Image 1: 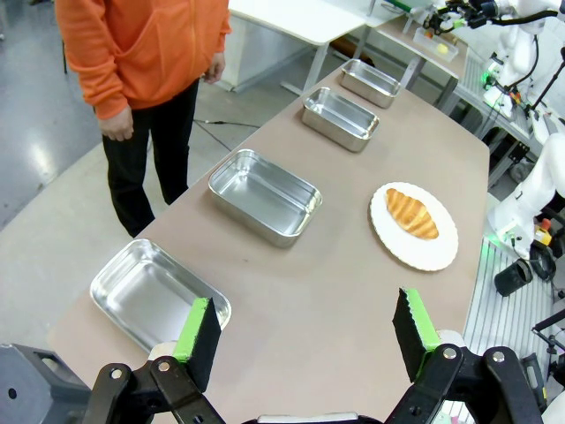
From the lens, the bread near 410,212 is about 24.7 in away.
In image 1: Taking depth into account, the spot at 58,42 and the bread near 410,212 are 130.7 in apart.
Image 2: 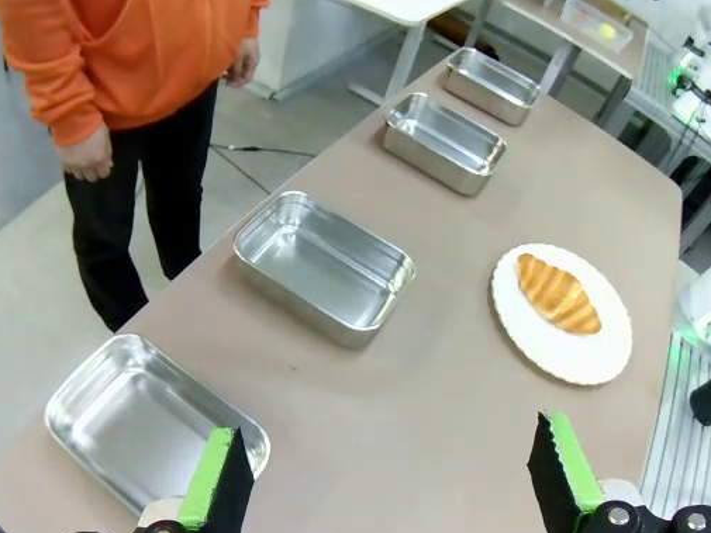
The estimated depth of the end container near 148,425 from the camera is 16.9 in.
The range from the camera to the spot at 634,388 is 24.0 in.
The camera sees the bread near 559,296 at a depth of 24.6 in.
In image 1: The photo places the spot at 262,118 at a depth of 83.5 in.
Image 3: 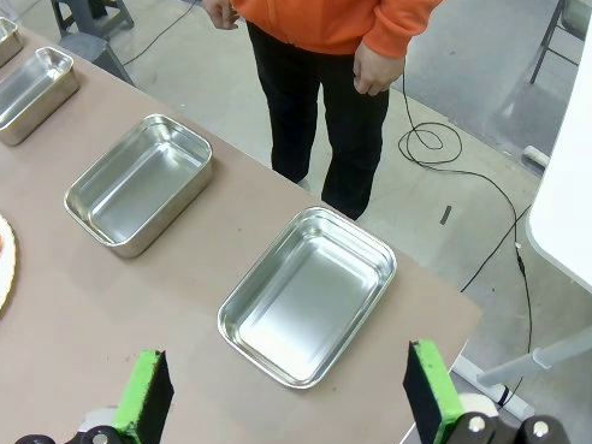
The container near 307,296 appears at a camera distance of 19.7 in.
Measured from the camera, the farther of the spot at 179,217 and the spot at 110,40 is the spot at 110,40.
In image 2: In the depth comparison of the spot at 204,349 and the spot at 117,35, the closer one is the spot at 204,349.
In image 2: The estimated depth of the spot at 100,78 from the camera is 26.1 in.
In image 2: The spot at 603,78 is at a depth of 120.4 in.
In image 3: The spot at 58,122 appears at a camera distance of 25.2 in.
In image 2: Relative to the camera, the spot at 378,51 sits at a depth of 110.1 in.
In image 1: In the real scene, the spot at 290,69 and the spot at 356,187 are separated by 89.4 in, point to point.
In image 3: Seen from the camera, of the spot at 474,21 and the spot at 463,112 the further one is the spot at 474,21.
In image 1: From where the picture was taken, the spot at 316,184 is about 25.9 in away.
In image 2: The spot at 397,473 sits 18.6 in from the camera.
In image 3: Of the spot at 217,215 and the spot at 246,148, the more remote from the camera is the spot at 246,148.
